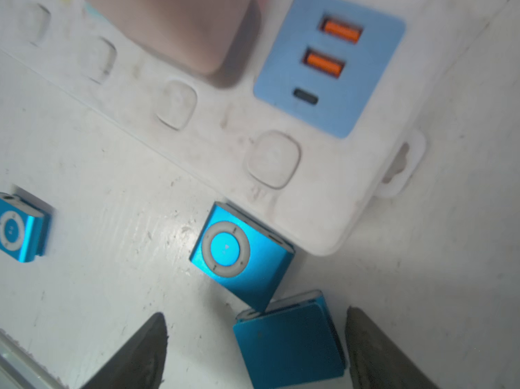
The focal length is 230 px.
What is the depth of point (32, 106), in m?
0.149
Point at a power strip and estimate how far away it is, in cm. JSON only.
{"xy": [316, 211], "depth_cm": 7.4}
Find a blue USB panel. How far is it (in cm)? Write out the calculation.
Pixel: (331, 60)
Edge pixels: (278, 34), (377, 83)
Size in pixels = √((377 − 278)² + (83 − 34)²) = 110 px
True size ≈ 3.4 cm
Depth = focal length × true size ÷ size in pixels = 230 × 3.4 ÷ 110 = 7.1 cm
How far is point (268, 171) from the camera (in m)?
0.077
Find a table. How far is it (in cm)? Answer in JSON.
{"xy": [73, 175], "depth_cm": 13.8}
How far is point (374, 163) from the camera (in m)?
0.070
